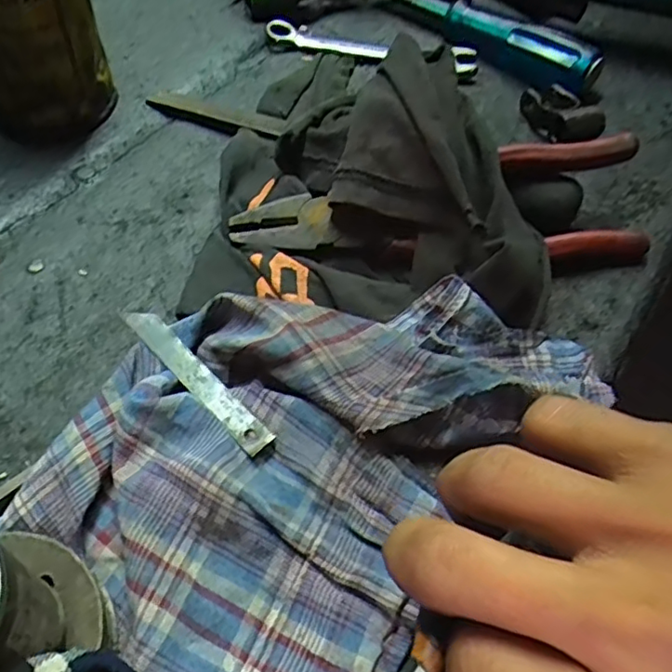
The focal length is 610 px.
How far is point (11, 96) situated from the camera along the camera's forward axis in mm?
326

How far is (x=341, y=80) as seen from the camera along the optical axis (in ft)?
1.325

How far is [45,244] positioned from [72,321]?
0.172 ft

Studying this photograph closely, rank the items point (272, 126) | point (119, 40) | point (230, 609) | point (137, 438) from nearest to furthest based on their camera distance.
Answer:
point (230, 609)
point (137, 438)
point (272, 126)
point (119, 40)

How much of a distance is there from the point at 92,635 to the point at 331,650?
7.9cm

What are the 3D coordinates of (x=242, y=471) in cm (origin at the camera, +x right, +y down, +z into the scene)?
(-3.6, 5.3, 23.1)

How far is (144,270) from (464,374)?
6.49 inches

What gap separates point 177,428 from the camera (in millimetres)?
233

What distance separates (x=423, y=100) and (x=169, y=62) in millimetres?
206

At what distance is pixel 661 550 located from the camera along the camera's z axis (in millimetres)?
135

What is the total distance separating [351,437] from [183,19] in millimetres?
347

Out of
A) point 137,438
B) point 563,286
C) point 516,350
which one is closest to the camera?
point 137,438

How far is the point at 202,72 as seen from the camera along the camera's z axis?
1.330ft

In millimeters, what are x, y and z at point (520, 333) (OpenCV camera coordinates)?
(77, -1, 262)

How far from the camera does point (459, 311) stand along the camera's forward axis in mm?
262

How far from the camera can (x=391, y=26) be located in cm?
45.1

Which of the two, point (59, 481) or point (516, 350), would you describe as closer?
point (59, 481)

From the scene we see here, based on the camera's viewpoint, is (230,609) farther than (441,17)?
No

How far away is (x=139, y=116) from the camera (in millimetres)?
372

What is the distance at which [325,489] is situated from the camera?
0.751ft

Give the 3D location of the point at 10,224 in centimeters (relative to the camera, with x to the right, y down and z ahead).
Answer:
(-17.0, -5.8, 31.1)

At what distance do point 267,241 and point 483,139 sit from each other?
4.38 inches

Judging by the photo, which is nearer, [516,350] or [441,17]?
[516,350]
